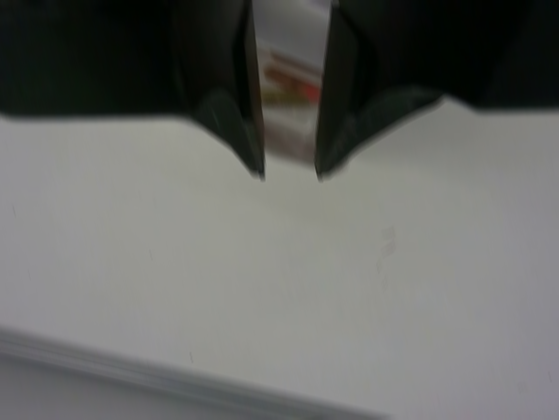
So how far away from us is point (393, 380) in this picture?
40.3cm
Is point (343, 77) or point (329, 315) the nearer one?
Point (343, 77)
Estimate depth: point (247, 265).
34.7cm
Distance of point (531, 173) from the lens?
31.4cm
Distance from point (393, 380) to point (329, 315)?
12.4cm
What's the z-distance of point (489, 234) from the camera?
33.6cm
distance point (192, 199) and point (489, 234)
29.2cm
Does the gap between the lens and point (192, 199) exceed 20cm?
Yes
